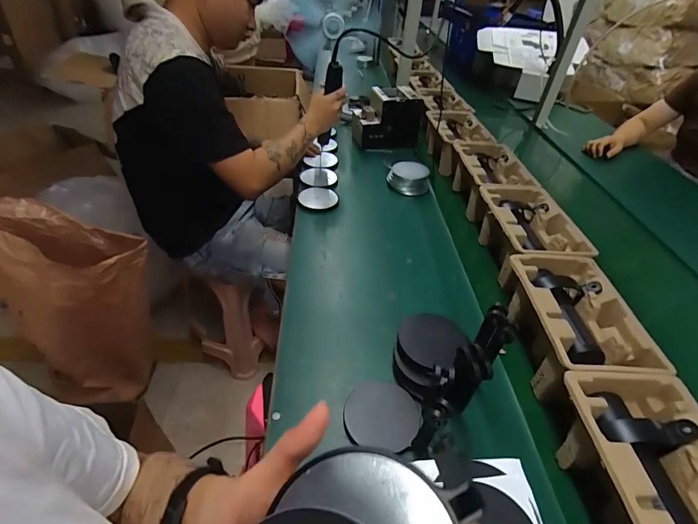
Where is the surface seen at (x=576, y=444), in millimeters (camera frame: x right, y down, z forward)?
(268, 215, 428)

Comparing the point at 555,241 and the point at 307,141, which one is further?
the point at 307,141

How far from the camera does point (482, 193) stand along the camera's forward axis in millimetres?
763

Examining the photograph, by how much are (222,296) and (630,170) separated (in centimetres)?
132.7

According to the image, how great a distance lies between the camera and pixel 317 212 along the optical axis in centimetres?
82.9

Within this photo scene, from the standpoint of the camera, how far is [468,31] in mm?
1939

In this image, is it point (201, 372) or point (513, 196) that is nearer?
point (513, 196)

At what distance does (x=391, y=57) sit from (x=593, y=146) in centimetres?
97.4

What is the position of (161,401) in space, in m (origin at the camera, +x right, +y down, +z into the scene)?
(-0.643, 0.477, 1.246)

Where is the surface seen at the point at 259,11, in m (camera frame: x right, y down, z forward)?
(-0.383, -1.078, 1.562)

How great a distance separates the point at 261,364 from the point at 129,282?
55.8cm

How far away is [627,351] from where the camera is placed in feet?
1.560

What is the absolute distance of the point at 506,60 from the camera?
163.9 centimetres

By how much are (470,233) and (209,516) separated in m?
0.740

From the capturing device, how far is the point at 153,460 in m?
0.352

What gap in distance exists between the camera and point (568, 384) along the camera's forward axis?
0.433m

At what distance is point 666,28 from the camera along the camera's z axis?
1.711 meters

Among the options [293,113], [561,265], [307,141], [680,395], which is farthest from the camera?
[293,113]

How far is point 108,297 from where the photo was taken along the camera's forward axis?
2.747 ft

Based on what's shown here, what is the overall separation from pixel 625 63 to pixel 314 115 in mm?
1941

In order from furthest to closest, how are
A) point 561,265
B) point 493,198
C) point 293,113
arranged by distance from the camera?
point 293,113, point 493,198, point 561,265

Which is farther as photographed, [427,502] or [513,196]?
[513,196]

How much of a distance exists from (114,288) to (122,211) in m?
0.480
